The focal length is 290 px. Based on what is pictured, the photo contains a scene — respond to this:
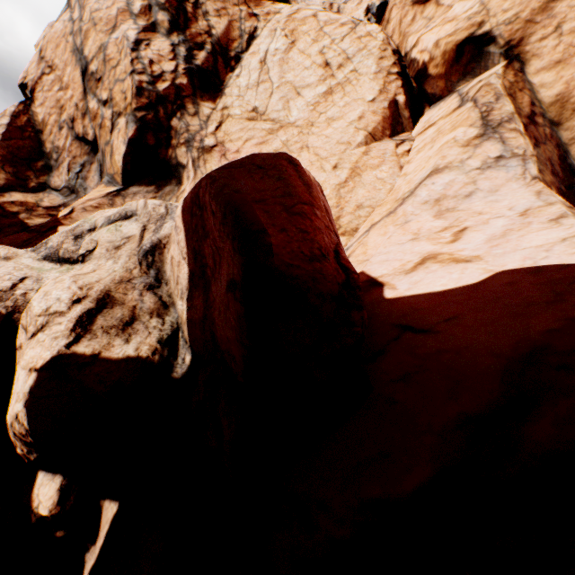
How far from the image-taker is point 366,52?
49.3 feet

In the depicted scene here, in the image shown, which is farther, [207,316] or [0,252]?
[0,252]

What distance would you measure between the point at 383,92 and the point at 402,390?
15340 mm

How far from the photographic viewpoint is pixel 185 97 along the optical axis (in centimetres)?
1516

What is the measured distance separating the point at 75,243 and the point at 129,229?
331cm

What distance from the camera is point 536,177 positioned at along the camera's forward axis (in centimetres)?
790

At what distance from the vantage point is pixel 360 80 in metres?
14.4

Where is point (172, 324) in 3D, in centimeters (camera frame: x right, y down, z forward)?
(-229, 74, 570)

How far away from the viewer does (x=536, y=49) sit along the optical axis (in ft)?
34.0

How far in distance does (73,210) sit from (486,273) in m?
15.4

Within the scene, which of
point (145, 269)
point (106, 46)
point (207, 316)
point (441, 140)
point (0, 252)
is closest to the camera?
point (207, 316)

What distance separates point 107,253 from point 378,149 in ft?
35.5

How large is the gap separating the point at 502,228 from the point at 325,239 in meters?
4.77

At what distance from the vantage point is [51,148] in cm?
1859

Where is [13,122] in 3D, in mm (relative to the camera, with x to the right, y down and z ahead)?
(-17321, -10438, 18203)

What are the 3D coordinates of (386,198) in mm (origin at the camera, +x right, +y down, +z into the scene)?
(3674, -3309, 10641)

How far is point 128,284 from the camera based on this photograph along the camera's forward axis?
575 centimetres

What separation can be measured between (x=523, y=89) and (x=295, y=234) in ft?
41.4

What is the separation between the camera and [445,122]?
36.0ft

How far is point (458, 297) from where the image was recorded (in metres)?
4.55

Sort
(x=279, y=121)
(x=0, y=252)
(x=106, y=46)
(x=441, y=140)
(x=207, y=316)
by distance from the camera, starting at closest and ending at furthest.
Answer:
(x=207, y=316) < (x=0, y=252) < (x=441, y=140) < (x=279, y=121) < (x=106, y=46)

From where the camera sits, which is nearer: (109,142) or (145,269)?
(145,269)

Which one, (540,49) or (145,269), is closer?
(145,269)
